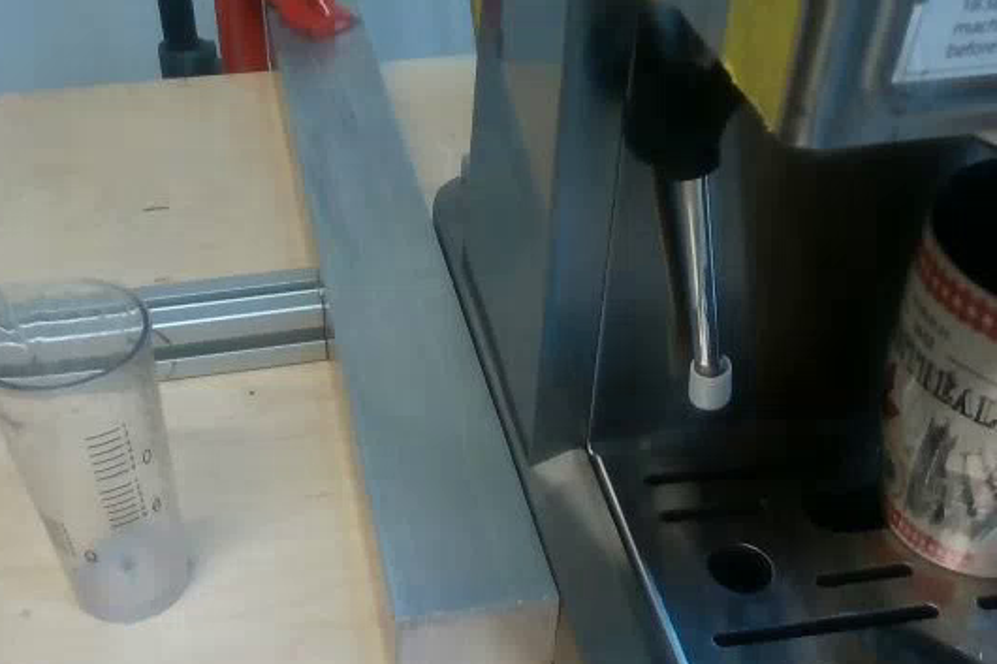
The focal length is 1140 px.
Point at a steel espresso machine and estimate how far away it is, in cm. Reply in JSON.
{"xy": [546, 224], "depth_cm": 32.8}
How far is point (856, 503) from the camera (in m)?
0.355
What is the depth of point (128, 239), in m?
0.566
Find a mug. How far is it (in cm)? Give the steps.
Position in the image: (950, 441)
Opposite edges: (940, 189), (940, 567)
Size in the image = 567 - 189 = 378 px
Actual size ≈ 10.7 cm
Distance = focal length · actual size / size in the image = 1140 · 10.7 / 378 = 32.3 cm
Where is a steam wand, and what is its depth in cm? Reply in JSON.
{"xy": [702, 281], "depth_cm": 32.9}
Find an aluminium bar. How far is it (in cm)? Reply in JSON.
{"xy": [395, 375], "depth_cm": 40.2}
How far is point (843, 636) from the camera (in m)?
0.317
